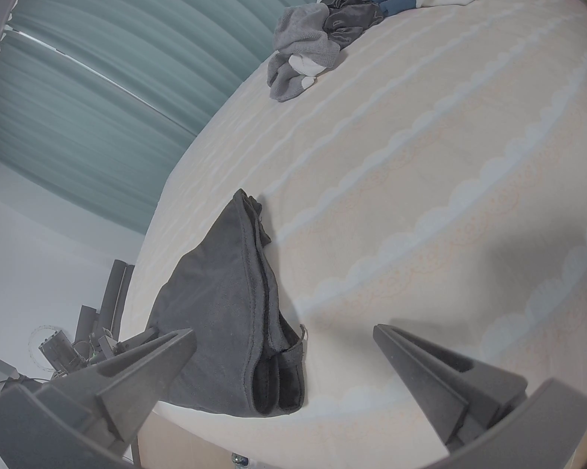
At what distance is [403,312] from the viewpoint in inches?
3.90

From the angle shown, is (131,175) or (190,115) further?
(131,175)

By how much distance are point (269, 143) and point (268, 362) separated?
298 mm

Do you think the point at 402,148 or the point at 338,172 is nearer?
the point at 402,148

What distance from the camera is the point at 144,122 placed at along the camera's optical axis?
118.7 cm

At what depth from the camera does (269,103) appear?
1.286ft

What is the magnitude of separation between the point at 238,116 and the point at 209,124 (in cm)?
59.0

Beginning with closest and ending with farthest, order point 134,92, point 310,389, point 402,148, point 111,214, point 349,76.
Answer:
point 310,389, point 402,148, point 349,76, point 134,92, point 111,214

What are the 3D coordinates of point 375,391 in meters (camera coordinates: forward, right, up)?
(0.088, 0.048, -0.089)

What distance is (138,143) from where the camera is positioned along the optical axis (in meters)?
1.300

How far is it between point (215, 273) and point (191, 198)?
36.3 cm

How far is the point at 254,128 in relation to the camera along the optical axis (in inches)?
14.92

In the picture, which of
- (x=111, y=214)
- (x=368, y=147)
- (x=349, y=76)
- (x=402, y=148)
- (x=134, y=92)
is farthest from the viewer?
(x=111, y=214)

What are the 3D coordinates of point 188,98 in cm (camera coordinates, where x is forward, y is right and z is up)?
(115.8, -78.6, 104.8)

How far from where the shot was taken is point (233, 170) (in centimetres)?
35.4

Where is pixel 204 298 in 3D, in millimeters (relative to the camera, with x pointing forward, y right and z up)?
(221, -111, -81)

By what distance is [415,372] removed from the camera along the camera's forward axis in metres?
0.056

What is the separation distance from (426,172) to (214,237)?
236mm

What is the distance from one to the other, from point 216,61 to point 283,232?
1552 millimetres

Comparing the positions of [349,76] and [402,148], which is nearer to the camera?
[402,148]

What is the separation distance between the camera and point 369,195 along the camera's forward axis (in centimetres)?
14.7

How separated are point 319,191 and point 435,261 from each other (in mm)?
118

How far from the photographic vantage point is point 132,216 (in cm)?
189.3
